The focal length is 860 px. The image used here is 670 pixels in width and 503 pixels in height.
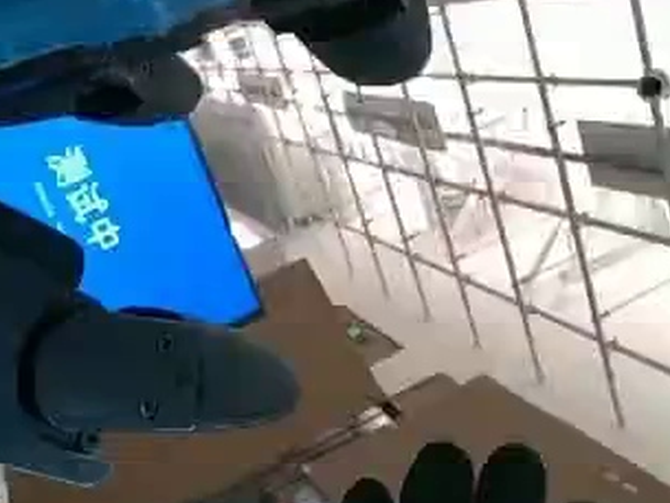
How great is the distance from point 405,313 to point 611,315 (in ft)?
4.799

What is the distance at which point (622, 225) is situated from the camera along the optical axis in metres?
3.457

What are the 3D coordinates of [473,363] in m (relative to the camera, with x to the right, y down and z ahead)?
(0.656, 0.539, 4.219)

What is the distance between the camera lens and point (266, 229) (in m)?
5.821

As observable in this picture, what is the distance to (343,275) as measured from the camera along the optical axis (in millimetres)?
5568

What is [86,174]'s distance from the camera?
111.2 centimetres

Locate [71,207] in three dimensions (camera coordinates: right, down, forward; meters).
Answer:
(-0.348, -0.058, 1.112)

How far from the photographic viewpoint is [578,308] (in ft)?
12.645

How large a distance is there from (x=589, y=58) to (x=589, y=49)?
3.4 centimetres

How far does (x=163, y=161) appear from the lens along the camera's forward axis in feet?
3.788

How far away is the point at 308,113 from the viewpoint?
5539mm

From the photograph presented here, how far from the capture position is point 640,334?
356.6 centimetres

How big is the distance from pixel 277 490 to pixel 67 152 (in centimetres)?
248.5

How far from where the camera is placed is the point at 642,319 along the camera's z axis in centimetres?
358.9

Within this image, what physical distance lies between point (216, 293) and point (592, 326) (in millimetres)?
2779

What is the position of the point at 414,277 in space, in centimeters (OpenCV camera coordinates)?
(43.8, 15.0, 495.7)
